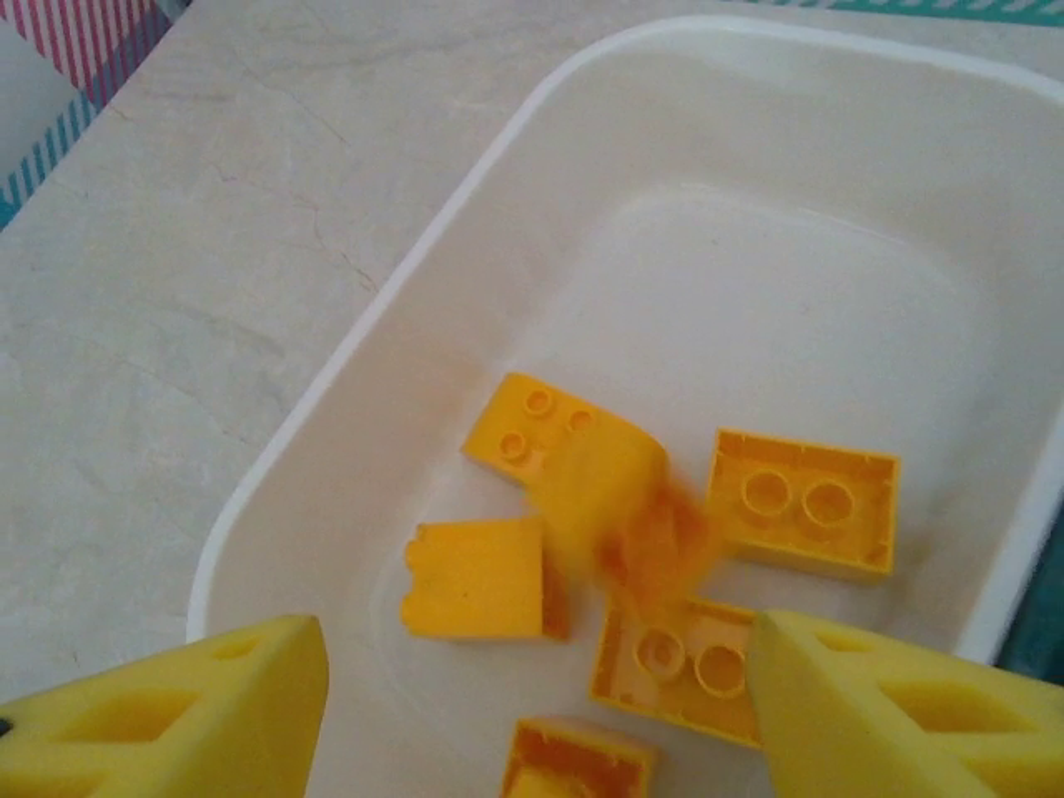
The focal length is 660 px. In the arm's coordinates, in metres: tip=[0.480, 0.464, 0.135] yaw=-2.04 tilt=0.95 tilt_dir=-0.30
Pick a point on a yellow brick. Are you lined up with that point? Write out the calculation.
Yellow brick: pixel (486, 581)
Going straight down, the gripper lands at: (613, 686)
Error right in the picture ≈ -0.032 m
Error up in the picture ≈ 0.028 m
Picture right, in the arm's axes = (cos(yaw), sin(yaw)) = (cos(-2.04), sin(-2.04)) = (-0.452, -0.892)
Picture up, in the arm's axes = (-sin(yaw), cos(yaw)) = (0.892, -0.452)
Move = error right × picture right + error up × picture up = -0.032 × (-0.452, -0.892) + 0.028 × (0.892, -0.452) = (0.039, 0.016) m
Target = tip + move = (0.480, 0.464) + (0.039, 0.016) = (0.519, 0.480) m
Distance to move = √(0.039² + 0.016²) = 0.042 m
Lined up (within 0.02 m)? 0.042 ≥ 0.02, so no
